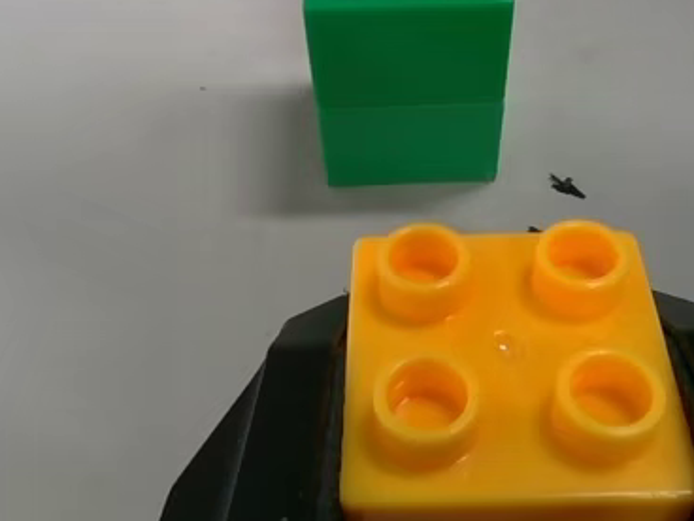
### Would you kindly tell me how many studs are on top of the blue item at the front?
It's yellow-orange, with four studs.

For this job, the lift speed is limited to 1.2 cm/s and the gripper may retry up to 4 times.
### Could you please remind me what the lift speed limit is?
The lift speed limit is 1.2 cm/s.

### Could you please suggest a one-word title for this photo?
Blocks

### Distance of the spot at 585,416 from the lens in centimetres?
6.2 centimetres

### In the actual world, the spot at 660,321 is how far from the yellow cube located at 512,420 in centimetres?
2.4 centimetres

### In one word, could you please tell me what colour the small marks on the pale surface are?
Black

